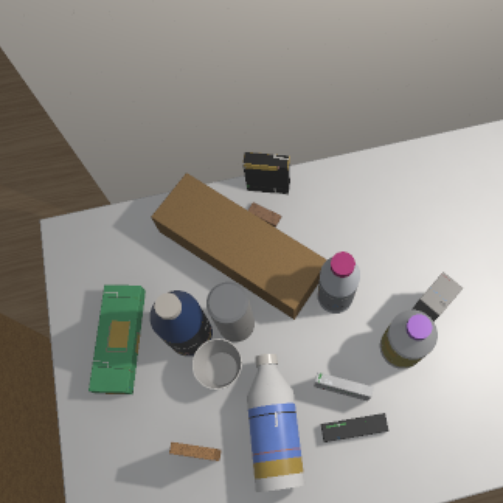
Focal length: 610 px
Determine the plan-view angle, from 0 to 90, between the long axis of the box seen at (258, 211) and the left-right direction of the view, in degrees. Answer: 29°
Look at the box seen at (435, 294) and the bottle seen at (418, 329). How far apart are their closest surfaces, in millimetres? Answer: 7 mm
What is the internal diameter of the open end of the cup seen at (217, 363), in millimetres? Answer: 64 mm
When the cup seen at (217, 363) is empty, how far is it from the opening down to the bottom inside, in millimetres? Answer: 46 mm
